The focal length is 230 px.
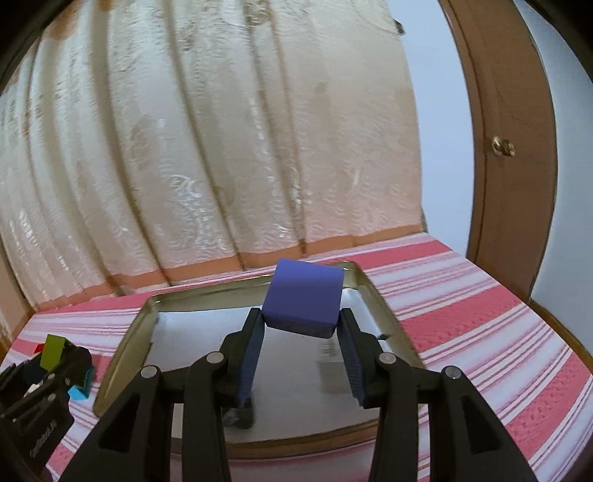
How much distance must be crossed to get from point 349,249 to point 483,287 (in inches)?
9.83

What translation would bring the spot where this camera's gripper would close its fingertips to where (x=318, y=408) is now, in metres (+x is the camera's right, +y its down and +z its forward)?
(0.016, 0.091, 0.031)

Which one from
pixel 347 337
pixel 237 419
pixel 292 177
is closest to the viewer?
pixel 347 337

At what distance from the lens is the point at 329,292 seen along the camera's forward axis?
11.8 cm

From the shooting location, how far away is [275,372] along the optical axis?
0.660 ft

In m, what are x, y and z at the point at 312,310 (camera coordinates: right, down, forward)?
(0.007, 0.027, 0.112)

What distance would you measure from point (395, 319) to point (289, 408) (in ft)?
0.40

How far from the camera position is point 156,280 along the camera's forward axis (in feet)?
1.26

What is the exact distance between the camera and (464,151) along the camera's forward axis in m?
0.43

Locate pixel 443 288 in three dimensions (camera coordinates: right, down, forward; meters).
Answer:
(0.205, 0.046, 0.275)

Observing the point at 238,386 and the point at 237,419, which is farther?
the point at 237,419

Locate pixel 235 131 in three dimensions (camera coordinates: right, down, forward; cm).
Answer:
(-9.5, -18.7, 29.6)

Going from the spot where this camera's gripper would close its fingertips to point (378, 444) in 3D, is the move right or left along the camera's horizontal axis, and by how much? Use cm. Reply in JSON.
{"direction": "right", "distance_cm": 2.0}

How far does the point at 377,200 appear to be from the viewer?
388mm

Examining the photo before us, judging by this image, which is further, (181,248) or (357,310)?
(181,248)

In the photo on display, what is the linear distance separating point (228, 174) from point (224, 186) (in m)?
0.02

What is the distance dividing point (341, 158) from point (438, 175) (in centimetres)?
29.9

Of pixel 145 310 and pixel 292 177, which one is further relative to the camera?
pixel 292 177

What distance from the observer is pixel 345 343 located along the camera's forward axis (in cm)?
9.8

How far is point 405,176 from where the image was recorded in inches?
14.41

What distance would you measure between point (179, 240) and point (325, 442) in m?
0.37

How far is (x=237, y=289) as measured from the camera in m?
0.29

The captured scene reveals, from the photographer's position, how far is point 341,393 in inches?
6.66

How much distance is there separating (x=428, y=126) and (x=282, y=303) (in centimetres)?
52.7

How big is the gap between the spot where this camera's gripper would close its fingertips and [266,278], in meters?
0.17

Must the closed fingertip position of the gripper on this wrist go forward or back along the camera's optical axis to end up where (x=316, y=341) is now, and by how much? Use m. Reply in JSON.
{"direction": "forward", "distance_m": 0.101}

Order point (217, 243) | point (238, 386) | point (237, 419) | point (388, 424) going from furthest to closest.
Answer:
1. point (217, 243)
2. point (237, 419)
3. point (238, 386)
4. point (388, 424)
